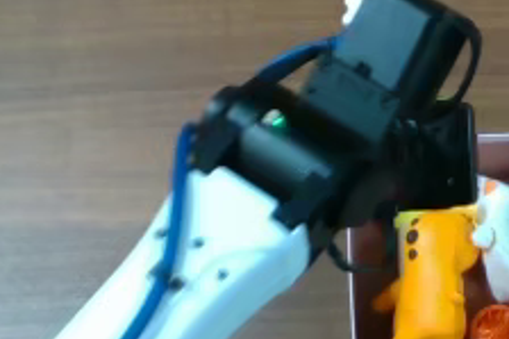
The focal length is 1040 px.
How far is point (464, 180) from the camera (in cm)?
64.1
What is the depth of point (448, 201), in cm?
64.6
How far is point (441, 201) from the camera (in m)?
0.65
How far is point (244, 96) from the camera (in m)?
0.49
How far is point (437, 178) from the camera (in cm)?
64.7
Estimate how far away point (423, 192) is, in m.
0.65
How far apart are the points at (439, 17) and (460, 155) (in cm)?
12.6
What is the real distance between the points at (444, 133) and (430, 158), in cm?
2.1
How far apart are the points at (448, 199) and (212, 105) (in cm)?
19.1
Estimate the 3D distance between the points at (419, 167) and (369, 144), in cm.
12.6
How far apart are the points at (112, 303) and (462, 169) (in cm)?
26.6
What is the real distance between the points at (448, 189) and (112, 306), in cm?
26.1
